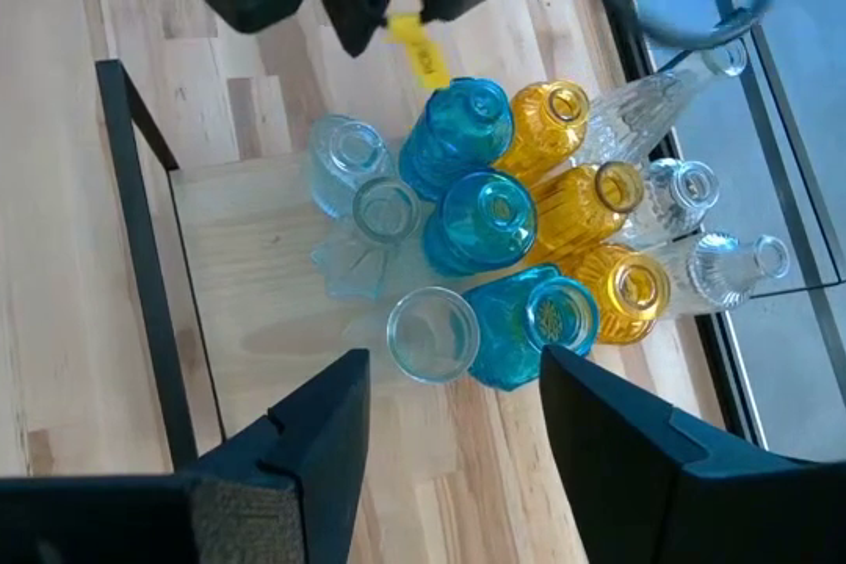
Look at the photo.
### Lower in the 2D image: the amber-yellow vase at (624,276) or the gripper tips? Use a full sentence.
In the 2D image, the gripper tips appear lower than the amber-yellow vase at (624,276).

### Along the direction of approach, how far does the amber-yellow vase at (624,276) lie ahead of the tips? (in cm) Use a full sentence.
Looking down the gripper's axis, the fingertips are behind the amber-yellow vase at (624,276) by 21.7 centimeters.

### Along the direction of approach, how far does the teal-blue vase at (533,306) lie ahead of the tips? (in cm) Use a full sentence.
Looking down the gripper's axis, the fingertips are behind the teal-blue vase at (533,306) by 16.3 centimeters.

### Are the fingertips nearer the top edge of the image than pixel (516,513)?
Yes.

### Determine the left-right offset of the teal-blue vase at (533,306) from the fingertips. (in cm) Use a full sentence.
Compared with the fingertips, the teal-blue vase at (533,306) sits off to the side by 5.8 centimeters to the right.

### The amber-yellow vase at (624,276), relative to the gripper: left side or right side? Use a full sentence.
To line up with the amber-yellow vase at (624,276), the gripper must shift right.

